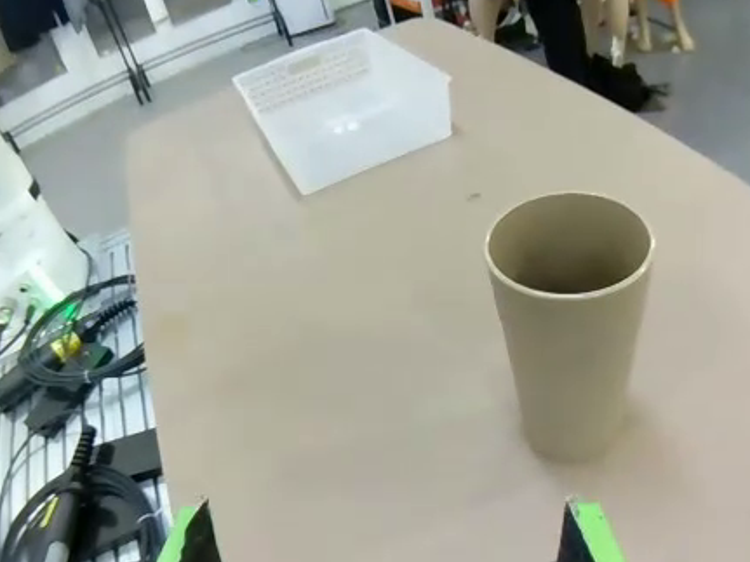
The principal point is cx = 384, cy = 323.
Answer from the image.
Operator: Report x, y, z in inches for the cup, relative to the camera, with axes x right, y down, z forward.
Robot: (4.1, -1.8, 13.9)
